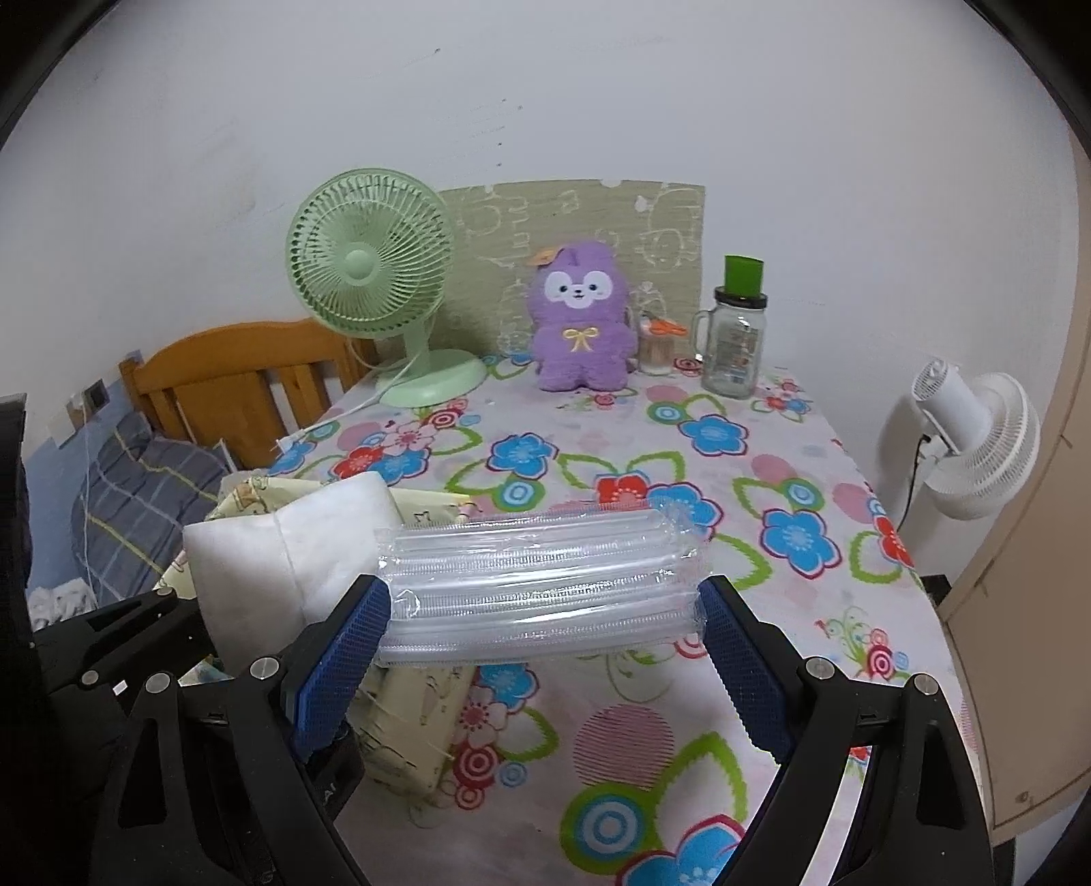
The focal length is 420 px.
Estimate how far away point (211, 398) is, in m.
0.778
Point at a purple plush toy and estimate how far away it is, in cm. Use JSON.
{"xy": [577, 296], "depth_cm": 52.1}
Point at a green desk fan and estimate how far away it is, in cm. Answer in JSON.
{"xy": [369, 241], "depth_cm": 38.6}
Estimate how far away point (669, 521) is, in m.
0.131
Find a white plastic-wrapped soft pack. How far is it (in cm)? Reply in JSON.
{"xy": [570, 583], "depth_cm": 11.7}
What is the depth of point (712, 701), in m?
0.214
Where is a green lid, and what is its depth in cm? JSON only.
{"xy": [740, 272], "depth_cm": 43.5}
